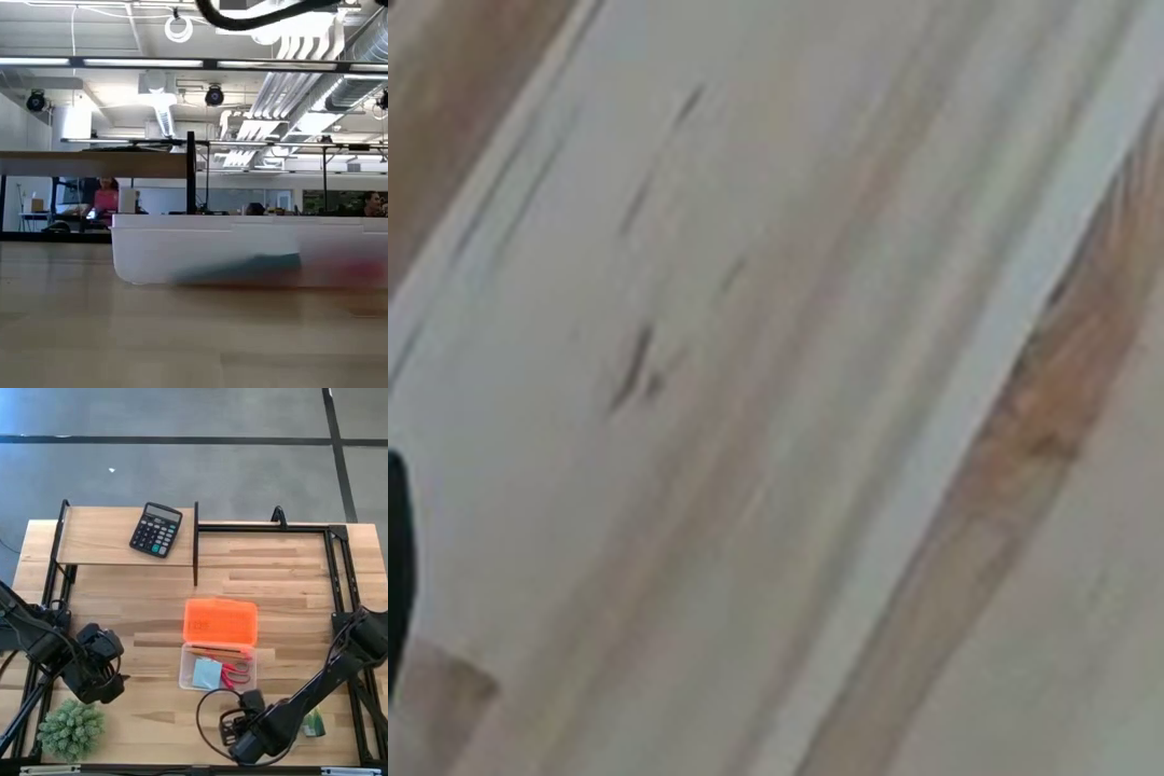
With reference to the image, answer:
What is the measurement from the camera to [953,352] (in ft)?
0.85

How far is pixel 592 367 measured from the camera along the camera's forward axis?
0.842 feet

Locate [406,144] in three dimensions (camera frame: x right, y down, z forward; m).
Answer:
(-0.057, -0.038, 0.259)

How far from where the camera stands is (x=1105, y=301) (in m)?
0.26

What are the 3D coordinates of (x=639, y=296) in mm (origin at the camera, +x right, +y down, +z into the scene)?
(-21, -15, 258)

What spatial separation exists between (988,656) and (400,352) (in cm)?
10.1

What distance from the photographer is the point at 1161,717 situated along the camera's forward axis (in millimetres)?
255

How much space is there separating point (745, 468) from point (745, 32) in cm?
6.9

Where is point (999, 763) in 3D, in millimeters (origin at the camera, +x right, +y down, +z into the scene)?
(34, 57, 254)

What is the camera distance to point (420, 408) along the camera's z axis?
0.838 ft

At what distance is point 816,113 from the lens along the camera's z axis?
0.26 meters

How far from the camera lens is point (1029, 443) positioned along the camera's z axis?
0.845 feet

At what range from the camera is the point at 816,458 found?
0.842 feet

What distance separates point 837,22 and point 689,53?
2.4 centimetres

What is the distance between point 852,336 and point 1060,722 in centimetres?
6.7

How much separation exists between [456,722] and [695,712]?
3.5cm

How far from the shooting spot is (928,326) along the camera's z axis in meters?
0.26
